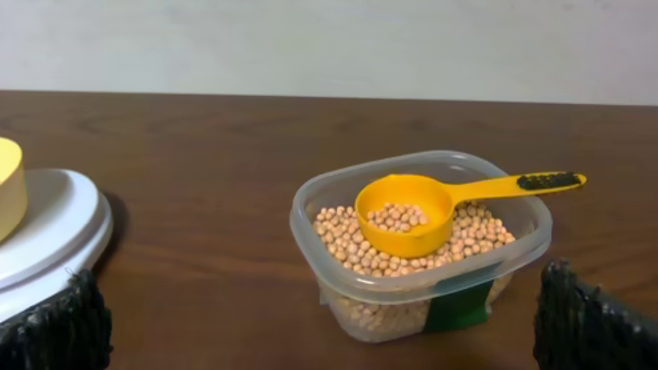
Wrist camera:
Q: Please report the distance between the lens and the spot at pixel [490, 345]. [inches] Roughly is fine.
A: The depth is 11 inches.
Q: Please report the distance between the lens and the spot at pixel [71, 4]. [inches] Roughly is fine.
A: The depth is 22 inches.
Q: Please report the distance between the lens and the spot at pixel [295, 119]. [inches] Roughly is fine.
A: The depth is 22 inches.
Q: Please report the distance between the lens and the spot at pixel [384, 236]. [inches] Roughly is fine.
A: The depth is 11 inches.
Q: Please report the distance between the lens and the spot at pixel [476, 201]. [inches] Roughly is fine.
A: The depth is 12 inches.
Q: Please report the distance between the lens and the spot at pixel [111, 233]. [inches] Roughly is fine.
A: The depth is 14 inches.
